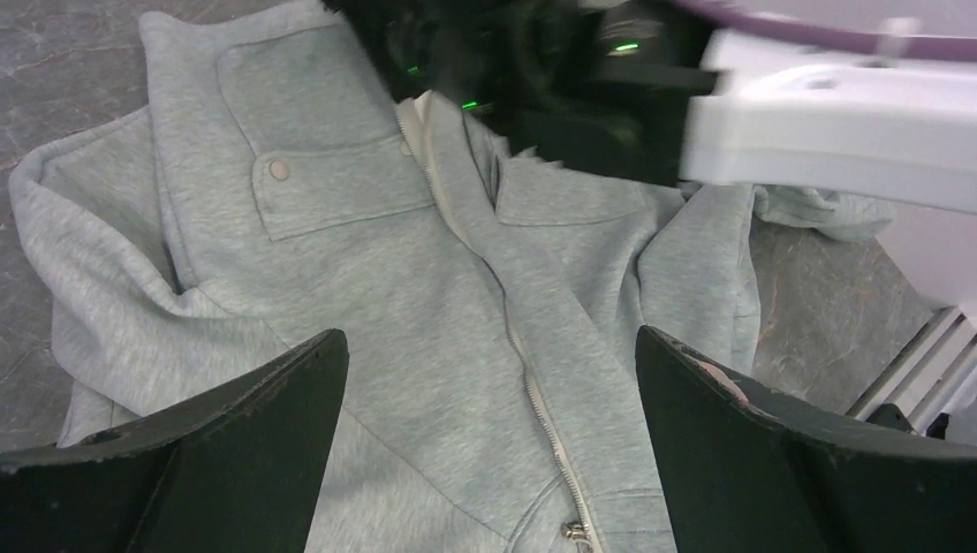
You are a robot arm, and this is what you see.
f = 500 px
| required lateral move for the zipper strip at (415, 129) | left |
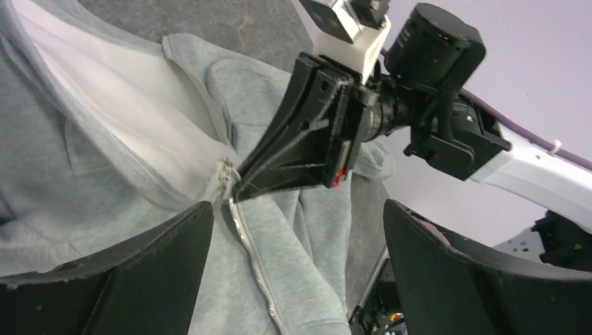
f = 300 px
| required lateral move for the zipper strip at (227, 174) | left |
